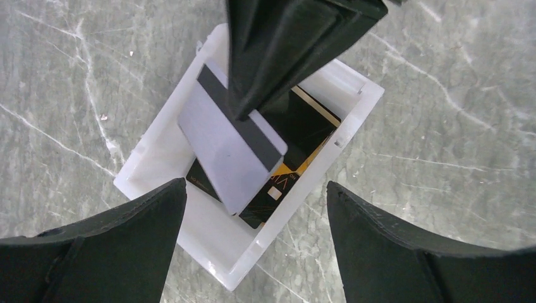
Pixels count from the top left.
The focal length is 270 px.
**Question:** How far sideways must you move the gripper to be aligned with the white open-fronted bin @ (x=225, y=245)?
**Answer:** left 2.5 cm

